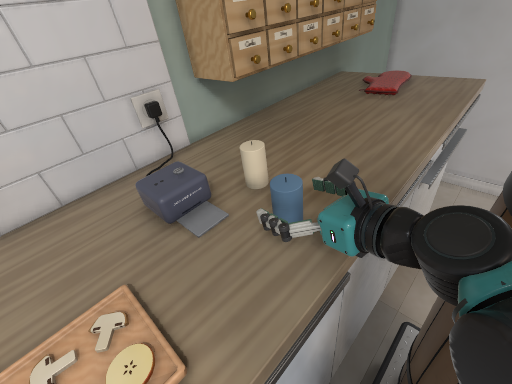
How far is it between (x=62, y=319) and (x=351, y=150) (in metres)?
0.699

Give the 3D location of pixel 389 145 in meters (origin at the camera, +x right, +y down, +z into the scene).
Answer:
(0.359, -0.125, 0.682)

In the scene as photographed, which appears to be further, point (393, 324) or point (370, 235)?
point (393, 324)

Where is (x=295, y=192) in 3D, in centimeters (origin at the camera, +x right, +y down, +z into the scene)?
(6.4, 0.1, 41.2)

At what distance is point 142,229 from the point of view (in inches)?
20.89

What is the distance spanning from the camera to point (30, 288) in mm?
442

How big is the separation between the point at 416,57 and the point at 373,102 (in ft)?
3.522

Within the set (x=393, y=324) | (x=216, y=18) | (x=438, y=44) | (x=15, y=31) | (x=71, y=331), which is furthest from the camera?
(x=438, y=44)

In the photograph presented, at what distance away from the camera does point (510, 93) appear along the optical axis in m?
1.438

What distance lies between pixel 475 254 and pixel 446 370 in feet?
1.577

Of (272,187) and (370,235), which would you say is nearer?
(370,235)

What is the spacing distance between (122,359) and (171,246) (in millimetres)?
196

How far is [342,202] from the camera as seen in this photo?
0.334m

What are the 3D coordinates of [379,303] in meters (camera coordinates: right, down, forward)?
(0.602, 0.543, 1.236)

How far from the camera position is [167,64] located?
2.327ft

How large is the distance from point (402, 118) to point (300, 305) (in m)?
0.721

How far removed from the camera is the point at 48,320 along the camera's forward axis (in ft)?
1.272

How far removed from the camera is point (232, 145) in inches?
31.54

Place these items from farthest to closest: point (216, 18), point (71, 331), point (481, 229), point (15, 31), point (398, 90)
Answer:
1. point (398, 90)
2. point (216, 18)
3. point (15, 31)
4. point (71, 331)
5. point (481, 229)

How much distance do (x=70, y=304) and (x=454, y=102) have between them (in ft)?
3.844

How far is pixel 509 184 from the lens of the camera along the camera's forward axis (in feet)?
1.224

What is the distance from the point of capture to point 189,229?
1.656 ft

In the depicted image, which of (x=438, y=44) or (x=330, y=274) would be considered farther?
(x=438, y=44)
